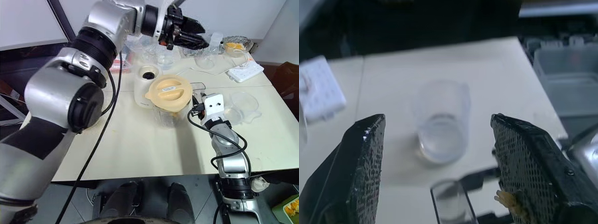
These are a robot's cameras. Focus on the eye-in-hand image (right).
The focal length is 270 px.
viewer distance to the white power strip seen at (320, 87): 58 cm
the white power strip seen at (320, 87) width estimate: 9 cm
